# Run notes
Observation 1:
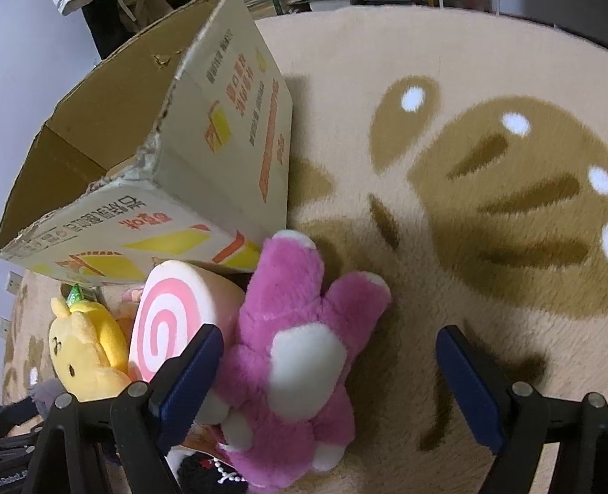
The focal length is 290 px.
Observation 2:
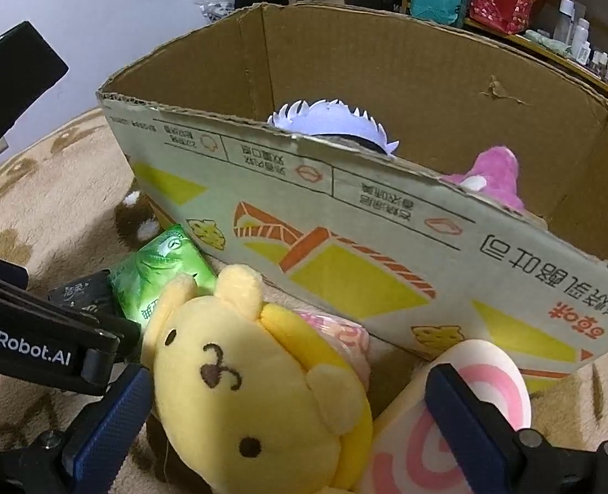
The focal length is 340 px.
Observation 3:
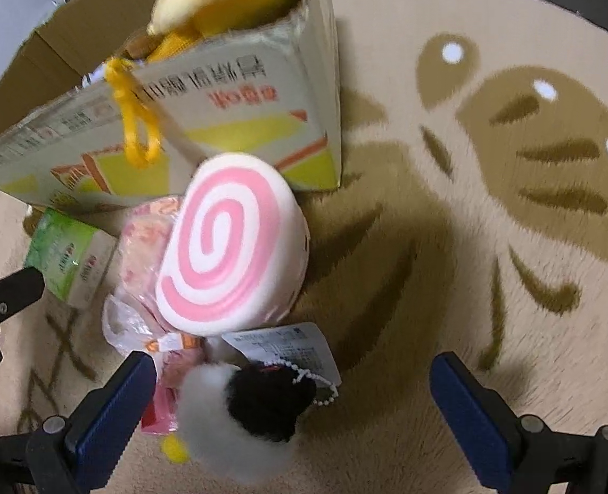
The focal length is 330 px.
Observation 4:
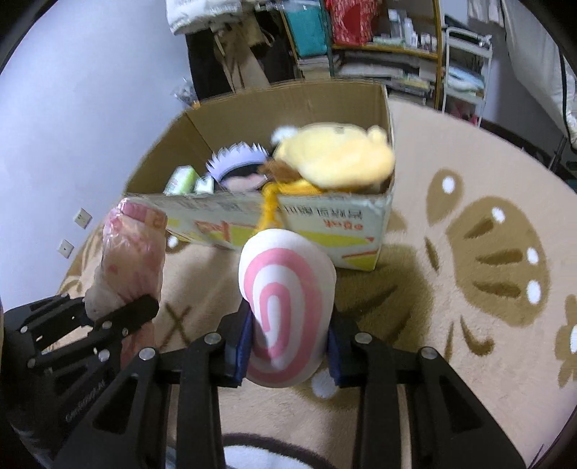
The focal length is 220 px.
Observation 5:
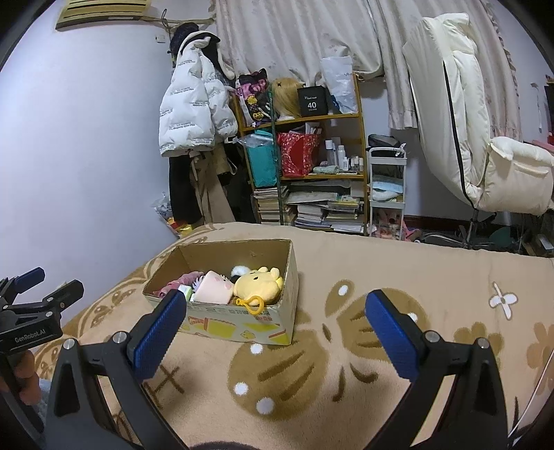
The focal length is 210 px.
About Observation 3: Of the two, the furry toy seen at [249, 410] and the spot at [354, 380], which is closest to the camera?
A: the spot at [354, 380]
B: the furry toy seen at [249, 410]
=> B
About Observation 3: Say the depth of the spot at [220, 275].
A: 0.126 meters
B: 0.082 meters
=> A
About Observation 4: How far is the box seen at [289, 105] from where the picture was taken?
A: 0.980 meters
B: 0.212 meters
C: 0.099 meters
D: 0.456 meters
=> B
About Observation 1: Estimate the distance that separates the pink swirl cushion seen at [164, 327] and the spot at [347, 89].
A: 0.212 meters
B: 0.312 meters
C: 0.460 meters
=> A
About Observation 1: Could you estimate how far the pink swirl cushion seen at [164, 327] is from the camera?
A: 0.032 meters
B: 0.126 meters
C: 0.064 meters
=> B
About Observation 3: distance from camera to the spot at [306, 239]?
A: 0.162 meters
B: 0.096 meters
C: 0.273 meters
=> A
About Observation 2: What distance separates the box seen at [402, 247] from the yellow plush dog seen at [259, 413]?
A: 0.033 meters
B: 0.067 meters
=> B
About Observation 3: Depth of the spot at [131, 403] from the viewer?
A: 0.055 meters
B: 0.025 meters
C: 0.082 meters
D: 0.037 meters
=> C
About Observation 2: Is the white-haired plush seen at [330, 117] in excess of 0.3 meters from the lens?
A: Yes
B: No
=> B
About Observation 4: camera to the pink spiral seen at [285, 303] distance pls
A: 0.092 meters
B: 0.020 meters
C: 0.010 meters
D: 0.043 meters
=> A
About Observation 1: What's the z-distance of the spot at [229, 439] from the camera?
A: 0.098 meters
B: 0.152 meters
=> A
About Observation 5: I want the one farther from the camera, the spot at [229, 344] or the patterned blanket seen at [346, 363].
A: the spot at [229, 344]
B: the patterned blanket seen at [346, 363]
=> A
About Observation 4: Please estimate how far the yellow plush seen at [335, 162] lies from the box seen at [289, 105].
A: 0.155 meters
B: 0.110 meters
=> A
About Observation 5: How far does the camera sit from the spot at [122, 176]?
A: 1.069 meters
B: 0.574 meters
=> A
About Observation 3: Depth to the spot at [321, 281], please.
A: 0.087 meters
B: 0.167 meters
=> B
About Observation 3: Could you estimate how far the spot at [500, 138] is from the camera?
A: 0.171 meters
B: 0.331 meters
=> A
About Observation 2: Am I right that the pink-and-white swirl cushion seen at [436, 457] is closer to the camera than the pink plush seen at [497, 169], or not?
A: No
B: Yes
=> B
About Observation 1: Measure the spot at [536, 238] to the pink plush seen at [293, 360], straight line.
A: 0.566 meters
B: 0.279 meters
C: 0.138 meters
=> C
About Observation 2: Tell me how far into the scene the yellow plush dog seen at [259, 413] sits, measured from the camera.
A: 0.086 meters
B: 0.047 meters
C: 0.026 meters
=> A
